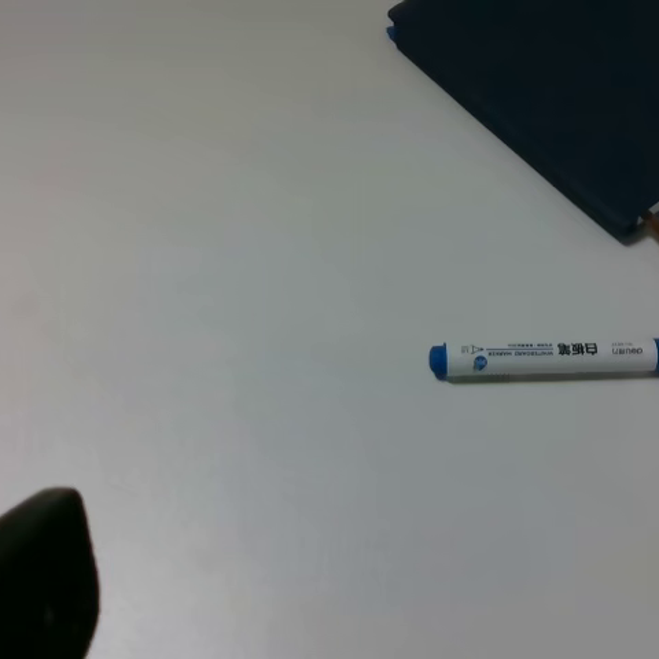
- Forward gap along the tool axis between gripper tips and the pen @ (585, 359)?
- 24 cm.
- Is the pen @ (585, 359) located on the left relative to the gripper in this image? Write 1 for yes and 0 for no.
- 0
